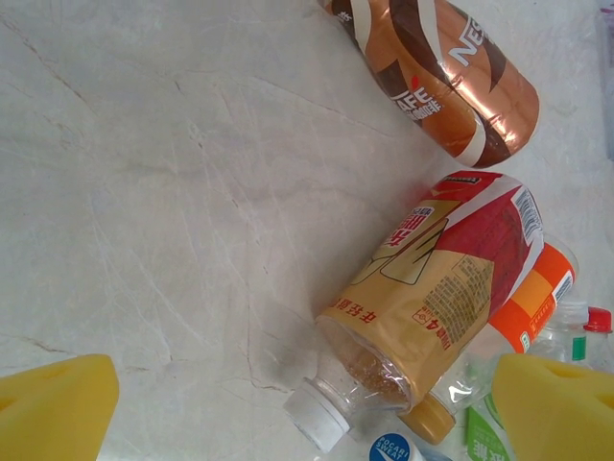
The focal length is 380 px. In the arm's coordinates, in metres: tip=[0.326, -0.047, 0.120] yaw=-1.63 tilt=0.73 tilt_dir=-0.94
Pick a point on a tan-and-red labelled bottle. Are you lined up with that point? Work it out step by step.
Tan-and-red labelled bottle: at (432, 289)
Where the gripper would land, going straight down: (180, 304)
Error right in the picture ≈ 0.103 m
Error up in the picture ≈ 0.005 m
Picture right, in the arm's axes = (cos(yaw), sin(yaw)) = (cos(-1.63), sin(-1.63)) = (-0.059, -0.998)
Picture up, in the arm's axes = (-sin(yaw), cos(yaw)) = (0.998, -0.059)
Move = error right × picture right + error up × picture up = 0.103 × (-0.059, -0.998) + 0.005 × (0.998, -0.059) = (-0.001, -0.103) m
Target = tip + move = (0.326, -0.047) + (-0.001, -0.103) = (0.325, -0.150) m
Length of the move = √((-0.001)² + (-0.103)²) = 0.103 m
Lined up (within 0.02 m)? 0.103 ≥ 0.02, so no
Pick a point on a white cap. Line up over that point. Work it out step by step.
White cap: at (317, 418)
Where the gripper would land, going straight down: (180, 304)
Error right in the picture ≈ 0.047 m
Error up in the picture ≈ -0.049 m
Picture right, in the arm's axes = (cos(yaw), sin(yaw)) = (cos(-1.63), sin(-1.63)) = (-0.059, -0.998)
Picture up, in the arm's axes = (-sin(yaw), cos(yaw)) = (0.998, -0.059)
Move = error right × picture right + error up × picture up = 0.047 × (-0.059, -0.998) + (-0.049) × (0.998, -0.059) = (-0.052, -0.044) m
Target = tip + move = (0.326, -0.047) + (-0.052, -0.044) = (0.274, -0.091) m
Length of the move = √((-0.052)² + (-0.044)²) = 0.068 m
Lined up before moving (within 0.02 m)? 0.068 ≥ 0.02, so no
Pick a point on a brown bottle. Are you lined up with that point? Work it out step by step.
Brown bottle: at (441, 67)
Where the gripper would land, going straight down: (180, 304)
Error right in the picture ≈ 0.117 m
Error up in the picture ≈ 0.118 m
Picture right, in the arm's axes = (cos(yaw), sin(yaw)) = (cos(-1.63), sin(-1.63)) = (-0.059, -0.998)
Picture up, in the arm's axes = (-sin(yaw), cos(yaw)) = (0.998, -0.059)
Move = error right × picture right + error up × picture up = 0.117 × (-0.059, -0.998) + 0.118 × (0.998, -0.059) = (0.111, -0.124) m
Target = tip + move = (0.326, -0.047) + (0.111, -0.124) = (0.437, -0.171) m
Length of the move = √(0.111² + (-0.124)²) = 0.166 m
Lined up (within 0.02 m)? 0.166 ≥ 0.02, so no
